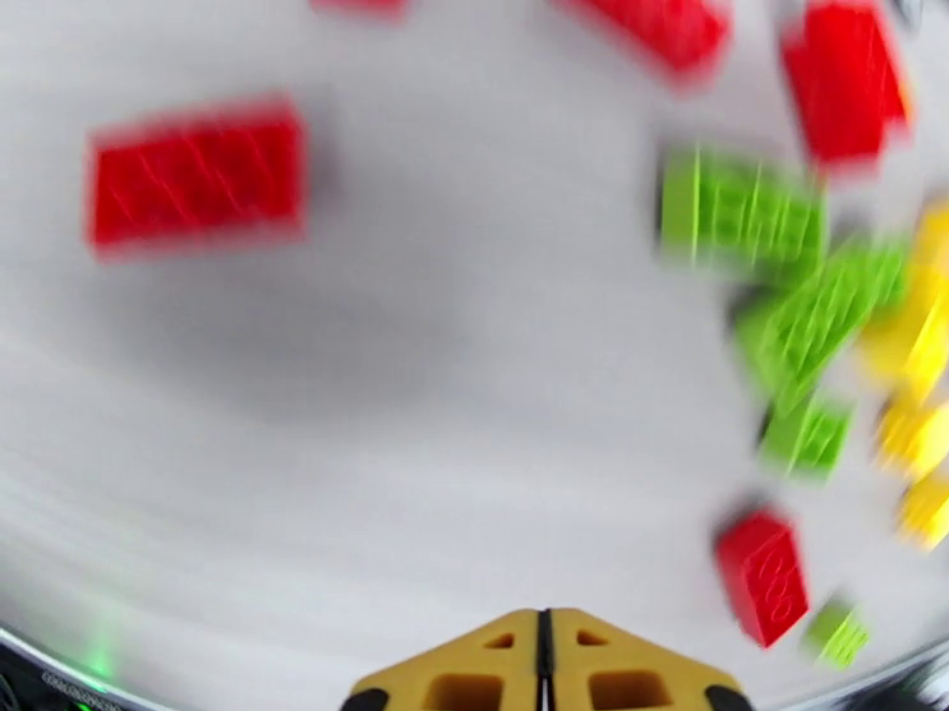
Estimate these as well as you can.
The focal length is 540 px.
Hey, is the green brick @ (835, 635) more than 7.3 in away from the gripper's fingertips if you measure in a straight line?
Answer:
Yep
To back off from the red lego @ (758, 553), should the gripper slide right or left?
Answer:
left
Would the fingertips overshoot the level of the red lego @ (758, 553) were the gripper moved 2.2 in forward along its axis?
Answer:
Nope
